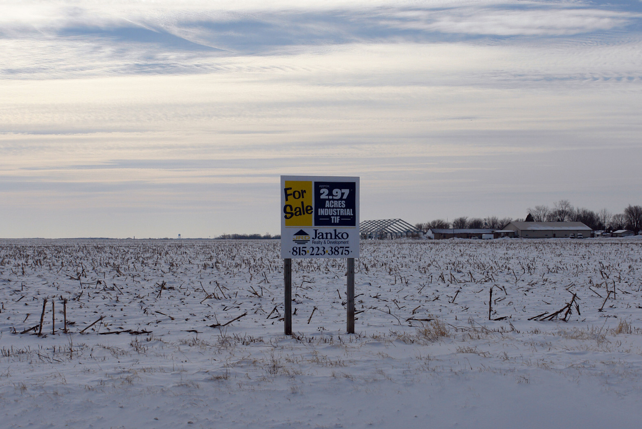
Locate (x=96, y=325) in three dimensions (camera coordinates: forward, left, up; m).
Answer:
(11.88, 4.91, -2.45)

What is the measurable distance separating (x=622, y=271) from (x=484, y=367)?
18.7m

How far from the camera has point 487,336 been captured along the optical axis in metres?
10.3

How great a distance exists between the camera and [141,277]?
21008 millimetres

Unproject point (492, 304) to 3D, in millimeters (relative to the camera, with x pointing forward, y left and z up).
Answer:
(14840, -4744, -2489)

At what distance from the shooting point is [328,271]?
2352 cm

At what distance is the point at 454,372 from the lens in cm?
768

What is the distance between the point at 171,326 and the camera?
11.9 metres

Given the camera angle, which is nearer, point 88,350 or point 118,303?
point 88,350

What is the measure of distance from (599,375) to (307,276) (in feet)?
47.4

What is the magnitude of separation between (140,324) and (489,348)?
24.5ft

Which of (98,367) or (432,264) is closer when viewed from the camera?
(98,367)

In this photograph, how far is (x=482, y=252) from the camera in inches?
1670

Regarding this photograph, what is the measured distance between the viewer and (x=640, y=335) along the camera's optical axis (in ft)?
34.1

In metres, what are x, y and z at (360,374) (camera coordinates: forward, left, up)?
(7.66, -0.57, -2.29)

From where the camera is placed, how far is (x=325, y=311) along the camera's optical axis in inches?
548

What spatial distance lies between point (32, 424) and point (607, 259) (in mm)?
32240

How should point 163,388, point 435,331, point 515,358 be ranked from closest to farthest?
point 163,388 < point 515,358 < point 435,331

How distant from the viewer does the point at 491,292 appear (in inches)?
510

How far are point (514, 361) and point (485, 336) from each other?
2068 millimetres

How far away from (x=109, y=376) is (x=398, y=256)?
29.8 metres

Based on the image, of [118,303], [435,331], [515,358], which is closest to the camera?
[515,358]

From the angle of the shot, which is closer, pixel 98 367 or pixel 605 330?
pixel 98 367
